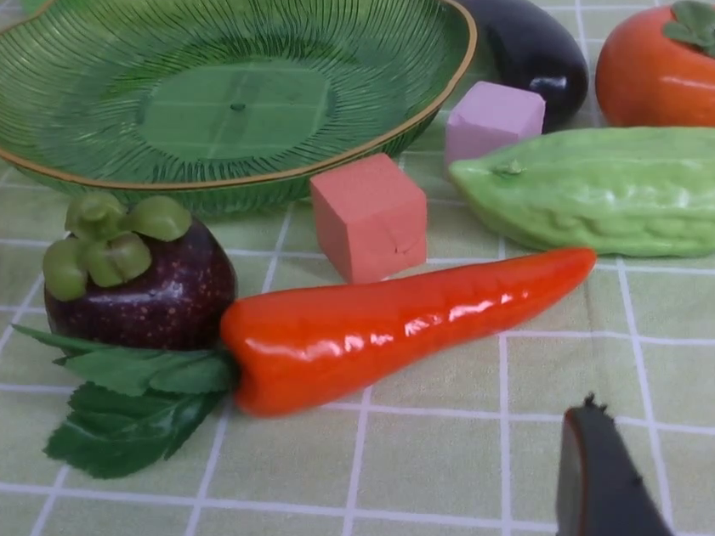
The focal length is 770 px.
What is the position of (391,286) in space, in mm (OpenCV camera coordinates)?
(12, 7, 273)

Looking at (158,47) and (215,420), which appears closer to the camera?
(215,420)

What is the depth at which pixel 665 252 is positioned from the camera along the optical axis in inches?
11.97

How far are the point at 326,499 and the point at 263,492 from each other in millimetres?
20

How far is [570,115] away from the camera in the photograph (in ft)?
1.239

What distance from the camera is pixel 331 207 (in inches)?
11.72

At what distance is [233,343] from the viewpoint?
25.0 cm

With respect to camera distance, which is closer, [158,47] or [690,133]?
[690,133]

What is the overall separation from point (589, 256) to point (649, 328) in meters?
0.034

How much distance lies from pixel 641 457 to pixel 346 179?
0.150 metres

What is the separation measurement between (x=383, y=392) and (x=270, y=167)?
14.9cm

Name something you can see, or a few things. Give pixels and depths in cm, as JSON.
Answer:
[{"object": "red chili pepper", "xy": [400, 322], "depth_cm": 26.2}]

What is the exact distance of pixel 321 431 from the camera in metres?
0.262

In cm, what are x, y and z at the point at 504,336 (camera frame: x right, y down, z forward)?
(5.5, 2.6, 28.7)

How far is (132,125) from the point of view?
41.3cm

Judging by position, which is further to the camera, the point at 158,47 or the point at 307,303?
the point at 158,47

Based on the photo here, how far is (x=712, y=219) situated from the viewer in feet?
0.951

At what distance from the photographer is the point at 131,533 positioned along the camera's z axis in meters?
0.239
